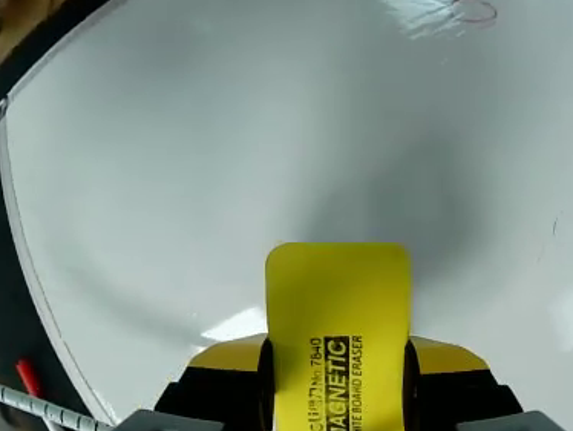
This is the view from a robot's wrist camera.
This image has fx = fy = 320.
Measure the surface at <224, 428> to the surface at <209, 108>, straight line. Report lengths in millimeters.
165 millimeters.
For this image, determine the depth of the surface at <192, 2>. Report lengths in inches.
7.3 inches.
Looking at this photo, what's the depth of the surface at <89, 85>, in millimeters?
190 millimeters.
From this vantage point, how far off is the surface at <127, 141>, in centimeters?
18.3 centimeters.
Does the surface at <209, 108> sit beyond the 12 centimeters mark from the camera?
Yep.
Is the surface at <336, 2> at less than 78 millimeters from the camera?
Nope.
